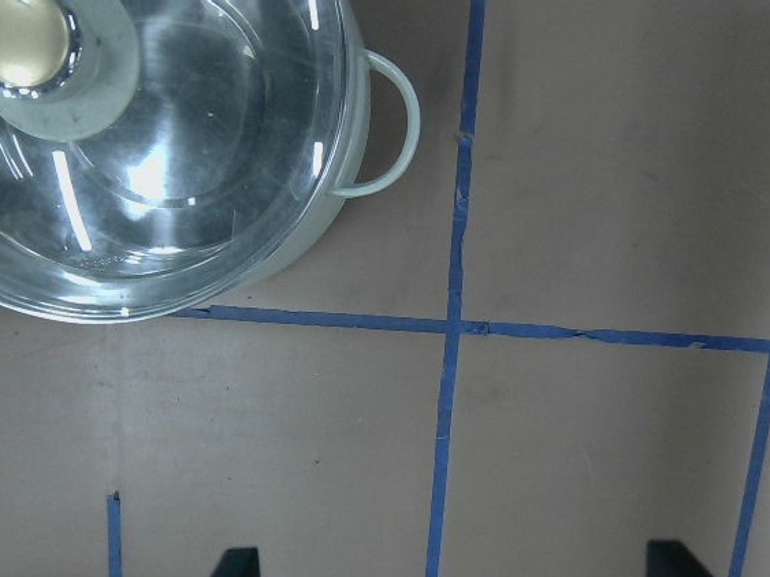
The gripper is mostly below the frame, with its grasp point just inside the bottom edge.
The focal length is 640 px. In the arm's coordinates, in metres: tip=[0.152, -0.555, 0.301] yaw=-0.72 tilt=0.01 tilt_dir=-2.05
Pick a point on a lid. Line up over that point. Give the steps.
Lid: pixel (182, 164)
Going straight down, the gripper lands at: (418, 356)
Error right in the picture ≈ -0.125 m
Error up in the picture ≈ 0.124 m
Picture right, in the arm's axes = (cos(yaw), sin(yaw)) = (cos(-0.72), sin(-0.72)) = (0.752, -0.659)
Picture up, in the arm's axes = (-sin(yaw), cos(yaw)) = (0.659, 0.752)
Move = error right * picture right + error up * picture up = -0.125 * (0.752, -0.659) + 0.124 * (0.659, 0.752) = (-0.012, 0.176) m
New position = tip + move = (0.152, -0.555) + (-0.012, 0.176) = (0.140, -0.379) m
Length of the move = sqrt((-0.012)^2 + 0.176^2) = 0.176 m
Lined up before moving (within 0.02 m)? 0.176 >= 0.02, so no
